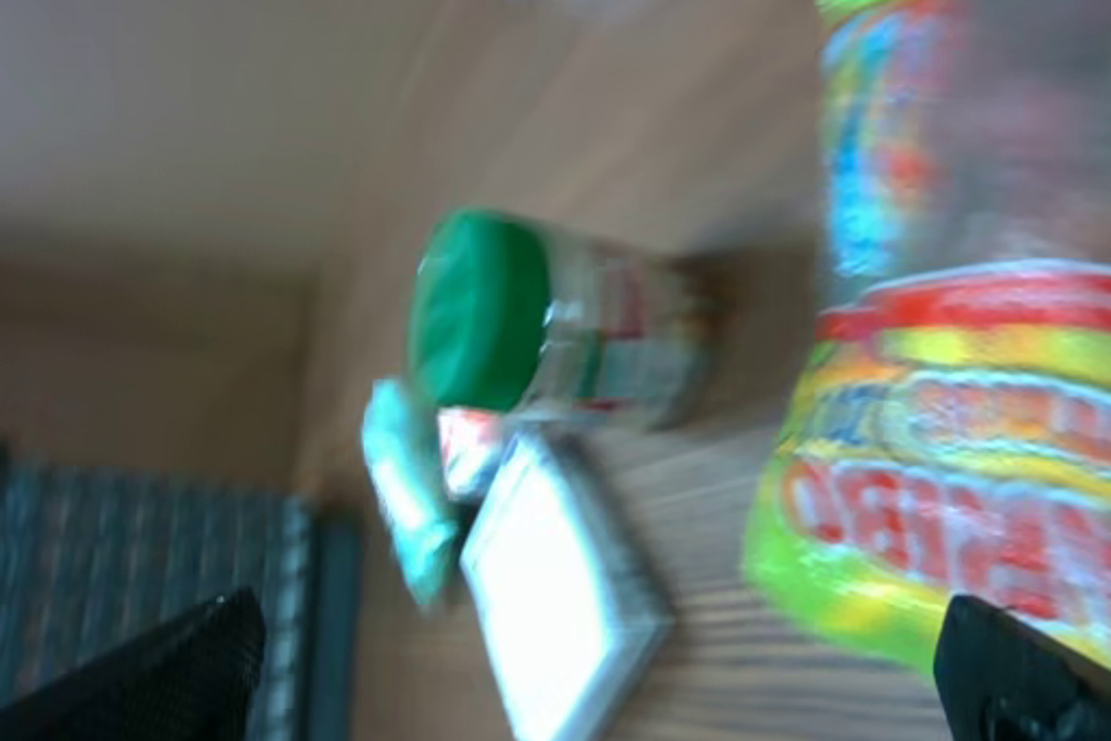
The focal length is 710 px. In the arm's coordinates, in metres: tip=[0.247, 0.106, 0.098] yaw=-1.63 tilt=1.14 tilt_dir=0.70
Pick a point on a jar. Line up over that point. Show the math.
Jar: pixel (555, 323)
Where the gripper would land: (1010, 611)
Offset right in the image ≈ -0.085 m
Offset up in the image ≈ 0.078 m
Image right, in the arm's axes = (cos(yaw), sin(yaw)) = (cos(-1.63), sin(-1.63)) = (-0.059, -0.998)
Image up, in the arm's axes = (-sin(yaw), cos(yaw)) = (0.998, -0.059)
Move = offset right × image right + offset up × image up = -0.085 × (-0.059, -0.998) + 0.078 × (0.998, -0.059) = (0.083, 0.080) m
New position = tip + move = (0.247, 0.106) + (0.083, 0.080) = (0.330, 0.186) m
Distance to move = √(0.083² + 0.080²) = 0.115 m
Lined up to begin with (within 0.02 m)? 0.115 ≥ 0.02, so no
